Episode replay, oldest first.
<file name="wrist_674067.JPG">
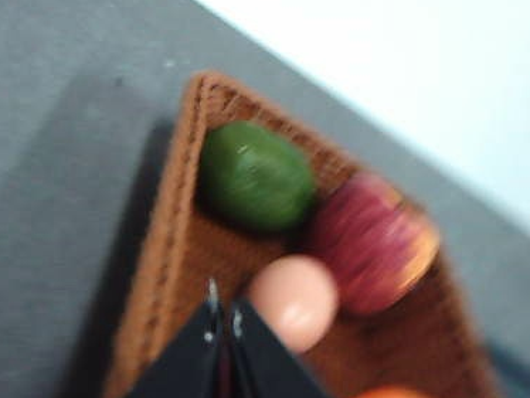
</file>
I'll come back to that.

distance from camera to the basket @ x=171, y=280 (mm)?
232

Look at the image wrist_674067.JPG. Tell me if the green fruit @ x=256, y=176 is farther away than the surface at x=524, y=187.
No.

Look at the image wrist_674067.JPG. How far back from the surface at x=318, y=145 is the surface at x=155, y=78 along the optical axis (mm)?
69

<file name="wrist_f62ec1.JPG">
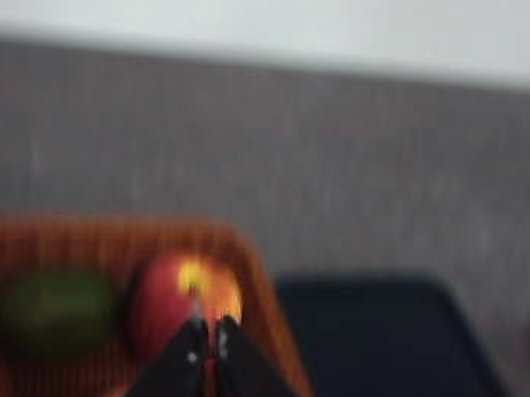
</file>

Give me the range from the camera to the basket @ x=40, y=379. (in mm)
426

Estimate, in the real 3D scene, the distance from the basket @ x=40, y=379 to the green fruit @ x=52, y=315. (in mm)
52

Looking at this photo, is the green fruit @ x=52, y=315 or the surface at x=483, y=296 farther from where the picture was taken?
surface at x=483, y=296

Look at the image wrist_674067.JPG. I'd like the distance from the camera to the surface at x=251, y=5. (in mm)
726

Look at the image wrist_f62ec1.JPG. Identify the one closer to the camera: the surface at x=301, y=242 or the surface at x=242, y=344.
surface at x=242, y=344

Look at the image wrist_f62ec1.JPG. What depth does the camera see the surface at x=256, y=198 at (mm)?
641

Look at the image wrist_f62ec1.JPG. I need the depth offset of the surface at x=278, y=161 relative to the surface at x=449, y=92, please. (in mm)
-249

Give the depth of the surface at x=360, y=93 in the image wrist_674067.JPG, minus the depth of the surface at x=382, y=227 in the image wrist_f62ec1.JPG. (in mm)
122

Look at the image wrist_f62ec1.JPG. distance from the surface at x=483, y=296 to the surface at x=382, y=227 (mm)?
108

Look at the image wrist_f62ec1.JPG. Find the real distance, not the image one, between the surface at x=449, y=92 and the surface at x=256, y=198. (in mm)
423

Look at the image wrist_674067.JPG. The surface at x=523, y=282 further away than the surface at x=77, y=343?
Yes.

